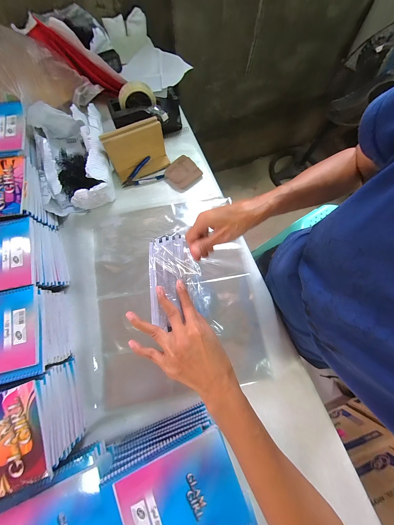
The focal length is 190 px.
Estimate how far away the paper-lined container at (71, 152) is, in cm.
53.6
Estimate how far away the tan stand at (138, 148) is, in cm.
53.7
